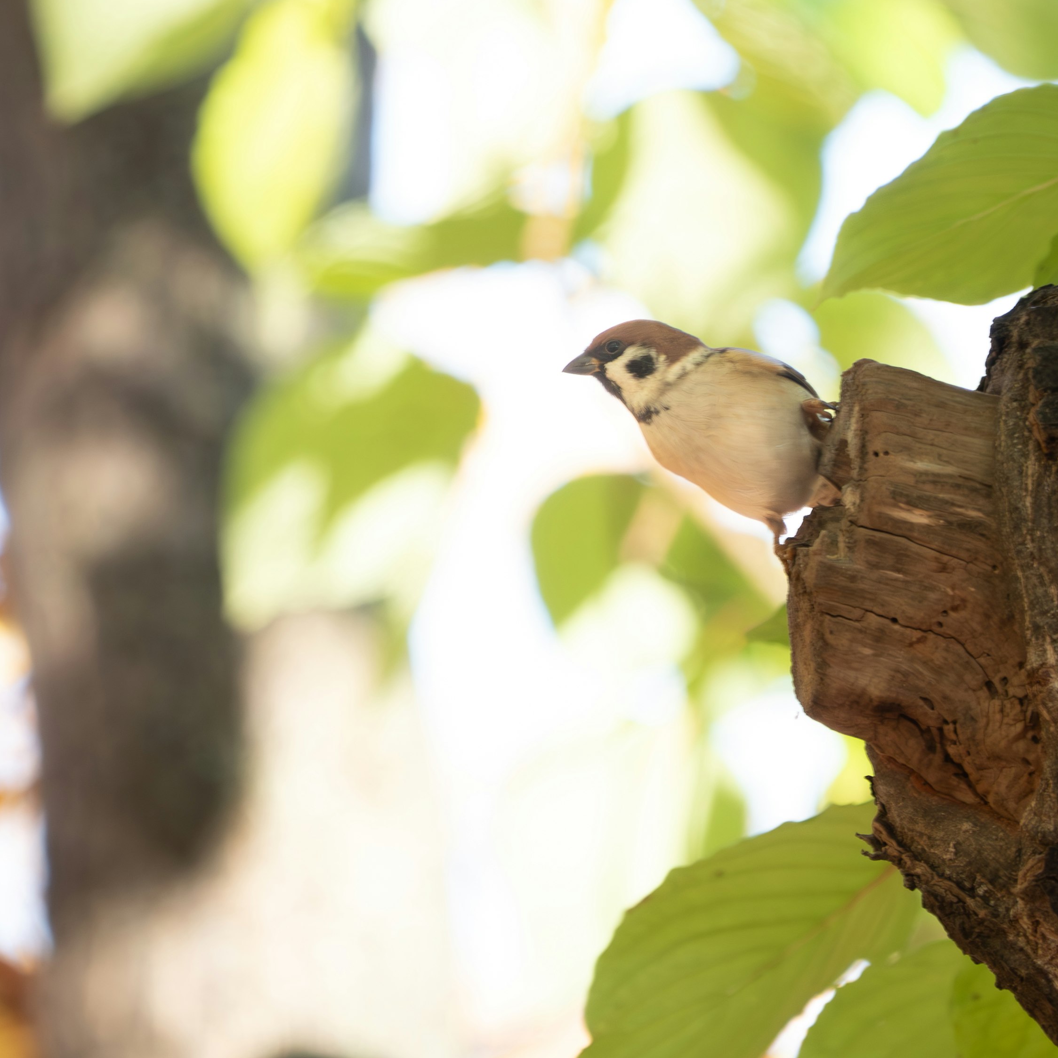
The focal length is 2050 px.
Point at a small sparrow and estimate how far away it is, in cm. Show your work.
Position in the image: (717, 416)
Opposite edges: (598, 336), (814, 481)
Apparent span = sqrt((814 - 598)^2 + (481 - 336)^2) = 260 px
True span: about 7.3 cm
Depth = focal length * true span / apparent span = 2050 * 7.3 / 260 = 57.6 cm
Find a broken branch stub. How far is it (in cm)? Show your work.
Position in the image: (914, 597)
Opposite edges: (874, 361), (947, 799)
Apparent span = sqrt((947 - 874)^2 + (799 - 361)^2) = 444 px
True span: about 10.1 cm
Depth = focal length * true span / apparent span = 2050 * 10.1 / 444 = 46.6 cm
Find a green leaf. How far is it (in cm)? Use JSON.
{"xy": [994, 197], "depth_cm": 53.6}
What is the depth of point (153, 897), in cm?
98.8
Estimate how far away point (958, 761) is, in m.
0.46
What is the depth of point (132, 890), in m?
0.99
